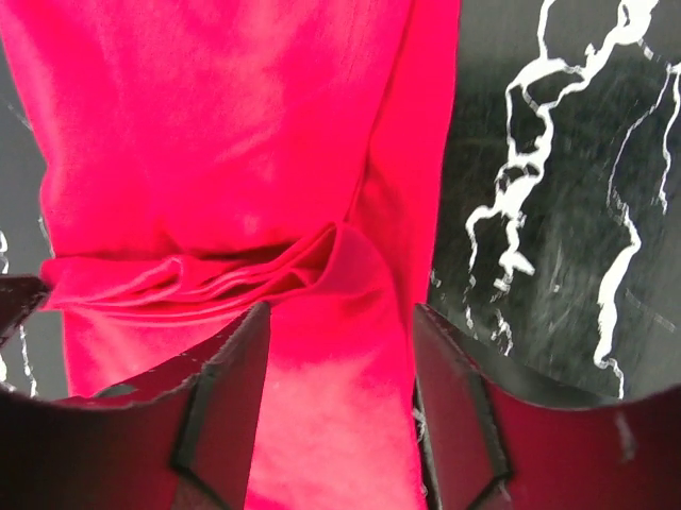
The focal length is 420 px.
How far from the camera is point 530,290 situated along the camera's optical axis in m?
0.17

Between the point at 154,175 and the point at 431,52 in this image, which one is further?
the point at 154,175

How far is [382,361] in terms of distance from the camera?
6.77 inches

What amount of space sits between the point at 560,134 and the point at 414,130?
5.4cm

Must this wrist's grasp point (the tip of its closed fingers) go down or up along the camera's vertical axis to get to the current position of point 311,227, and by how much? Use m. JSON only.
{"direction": "up", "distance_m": 0.032}

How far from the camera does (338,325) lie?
0.17 metres

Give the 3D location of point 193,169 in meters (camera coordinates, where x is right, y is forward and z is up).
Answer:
(-0.065, 0.179, 0.039)

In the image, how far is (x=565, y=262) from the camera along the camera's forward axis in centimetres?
16.2

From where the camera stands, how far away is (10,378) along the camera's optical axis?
26.3 cm

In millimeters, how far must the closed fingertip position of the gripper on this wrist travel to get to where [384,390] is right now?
47

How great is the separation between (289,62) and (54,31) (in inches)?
4.26

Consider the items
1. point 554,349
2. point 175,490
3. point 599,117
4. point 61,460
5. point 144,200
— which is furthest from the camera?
point 144,200

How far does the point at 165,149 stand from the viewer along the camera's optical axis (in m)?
0.18

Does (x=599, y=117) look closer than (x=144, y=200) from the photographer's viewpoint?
Yes

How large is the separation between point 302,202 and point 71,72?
120mm

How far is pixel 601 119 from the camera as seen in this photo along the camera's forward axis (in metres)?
0.15

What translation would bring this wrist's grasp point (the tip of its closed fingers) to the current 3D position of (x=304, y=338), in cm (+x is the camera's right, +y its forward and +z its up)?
(-1.5, 2.4, -1.3)

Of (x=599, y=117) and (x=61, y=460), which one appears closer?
(x=61, y=460)

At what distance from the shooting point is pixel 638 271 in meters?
0.15

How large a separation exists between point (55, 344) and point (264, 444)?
0.15 meters

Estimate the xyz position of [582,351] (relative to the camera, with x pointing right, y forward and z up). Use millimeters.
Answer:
(96, 167, -37)

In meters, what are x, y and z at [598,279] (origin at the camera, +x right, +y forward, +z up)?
(0.098, 0.160, -0.008)

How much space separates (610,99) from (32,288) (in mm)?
258

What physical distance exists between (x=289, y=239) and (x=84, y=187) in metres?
0.10

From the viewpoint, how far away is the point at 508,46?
152 mm

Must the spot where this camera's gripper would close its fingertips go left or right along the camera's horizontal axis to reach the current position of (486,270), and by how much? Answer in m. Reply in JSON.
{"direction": "right", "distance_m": 0.060}

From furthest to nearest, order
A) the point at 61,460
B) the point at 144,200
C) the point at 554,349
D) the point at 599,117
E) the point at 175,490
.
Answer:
1. the point at 144,200
2. the point at 554,349
3. the point at 599,117
4. the point at 175,490
5. the point at 61,460
